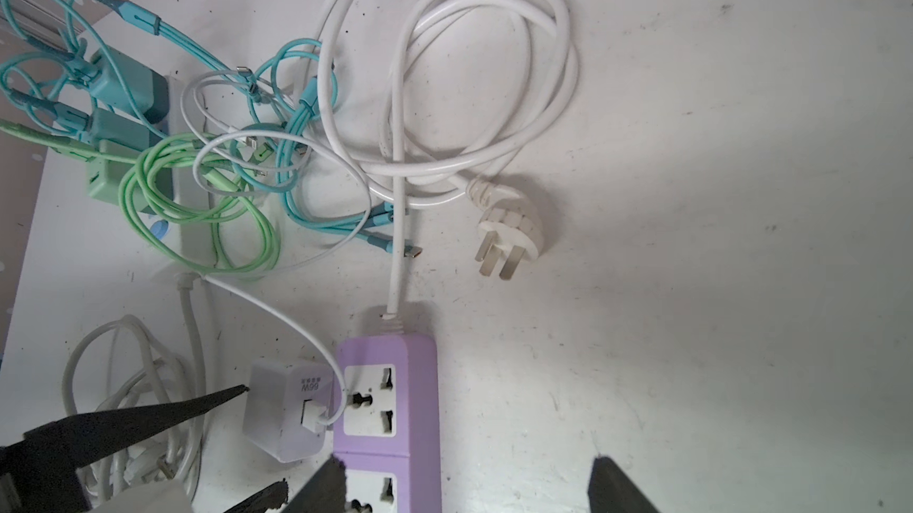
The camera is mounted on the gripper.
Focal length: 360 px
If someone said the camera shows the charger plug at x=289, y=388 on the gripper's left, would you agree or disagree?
agree
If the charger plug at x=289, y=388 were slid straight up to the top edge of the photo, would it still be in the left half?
yes
